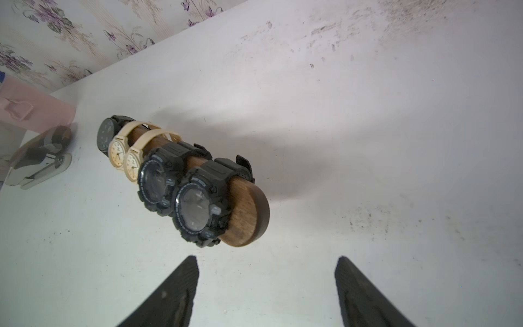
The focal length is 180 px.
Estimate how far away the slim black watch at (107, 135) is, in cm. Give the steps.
Physical span ≈ 5.1 cm
Edge pixels: (98, 148), (122, 115)
Apparent span = √((122 - 98)² + (148 - 115)²) = 41 px
Depth = focal length × physical span / apparent span = 180 × 5.1 / 41 = 22.4 cm
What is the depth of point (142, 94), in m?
0.395
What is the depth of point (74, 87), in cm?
52.0
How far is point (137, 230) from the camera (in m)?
0.282
